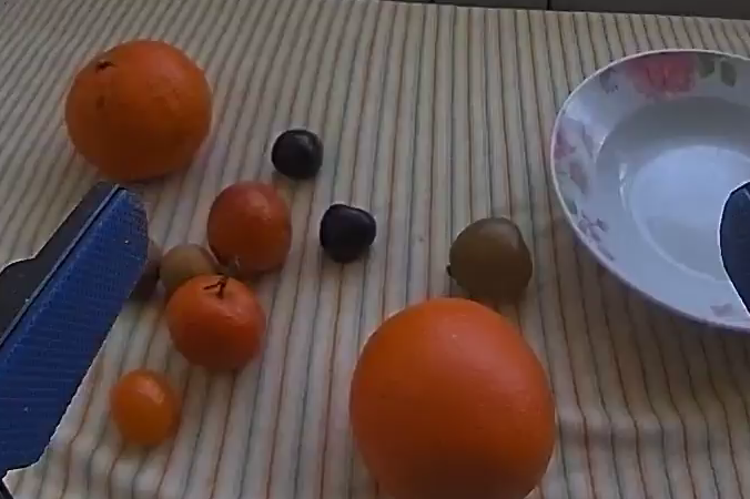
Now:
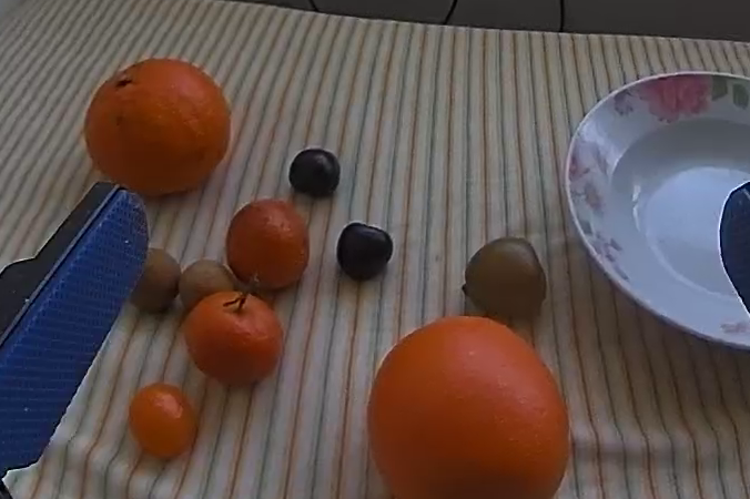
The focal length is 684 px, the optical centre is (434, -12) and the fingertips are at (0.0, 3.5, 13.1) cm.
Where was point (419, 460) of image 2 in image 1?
[404, 447]
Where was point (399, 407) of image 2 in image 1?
[383, 393]
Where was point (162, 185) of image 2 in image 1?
[144, 169]
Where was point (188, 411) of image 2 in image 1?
[171, 397]
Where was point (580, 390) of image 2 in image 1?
[568, 373]
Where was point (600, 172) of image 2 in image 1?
[586, 151]
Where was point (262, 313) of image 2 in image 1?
[243, 296]
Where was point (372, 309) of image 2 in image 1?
[355, 292]
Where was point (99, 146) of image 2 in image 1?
[80, 130]
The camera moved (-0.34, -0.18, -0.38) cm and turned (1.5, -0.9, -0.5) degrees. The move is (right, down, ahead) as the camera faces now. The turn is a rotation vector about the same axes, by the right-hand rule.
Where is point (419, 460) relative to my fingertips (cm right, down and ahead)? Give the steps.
Match in image 1: (404, 447)
Lens distortion: too large to triangulate
Depth ~ 15.7 cm
Right of the camera ~ -0.4 cm
Down from the camera ~ 13.2 cm
From the fingertips = (right, down, depth) - fingertips = (-0.4, 13.2, 15.7) - (0.0, 3.5, 13.1) = (-0.4, 9.7, 2.6) cm
Between the fingers? no
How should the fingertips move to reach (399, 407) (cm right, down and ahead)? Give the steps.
Match in image 1: (383, 393)
Lens distortion: too large to triangulate
Depth ~ 17.1 cm
Right of the camera ~ -1.0 cm
Down from the camera ~ 12.2 cm
From the fingertips = (right, down, depth) - fingertips = (-1.0, 12.2, 17.1) - (0.0, 3.5, 13.1) = (-1.0, 8.7, 4.0) cm
Between the fingers? no
